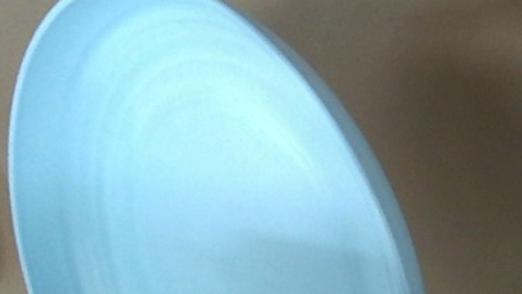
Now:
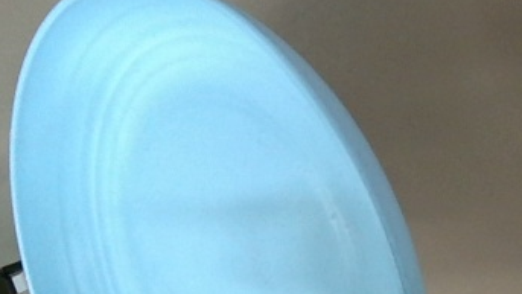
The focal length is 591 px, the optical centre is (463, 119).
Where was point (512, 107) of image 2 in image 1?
hidden
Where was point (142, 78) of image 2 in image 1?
moved
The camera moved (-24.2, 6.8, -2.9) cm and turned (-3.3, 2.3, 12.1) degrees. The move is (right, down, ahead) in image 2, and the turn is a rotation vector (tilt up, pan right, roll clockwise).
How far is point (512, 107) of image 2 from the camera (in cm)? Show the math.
In image 1: hidden, so can't triangulate
Estimated depth ≈ 41.4 cm
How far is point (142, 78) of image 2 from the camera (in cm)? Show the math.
In image 1: it moved, so can't triangulate
Estimated depth ≈ 19.4 cm
